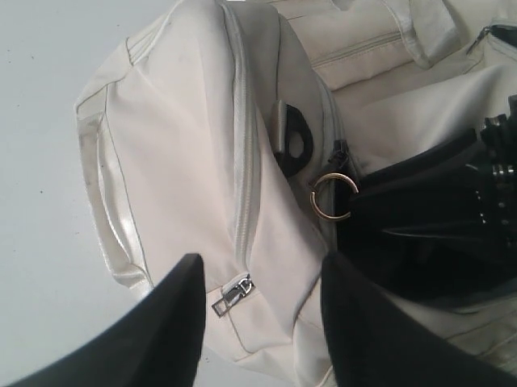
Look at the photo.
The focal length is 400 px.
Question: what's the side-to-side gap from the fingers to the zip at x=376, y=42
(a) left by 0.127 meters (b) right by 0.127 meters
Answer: b

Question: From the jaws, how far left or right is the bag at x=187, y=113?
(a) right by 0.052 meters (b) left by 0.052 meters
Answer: b

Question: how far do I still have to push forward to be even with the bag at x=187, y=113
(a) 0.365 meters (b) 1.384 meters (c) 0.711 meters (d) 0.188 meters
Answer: d

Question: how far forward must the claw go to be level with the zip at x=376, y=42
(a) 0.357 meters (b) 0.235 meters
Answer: a

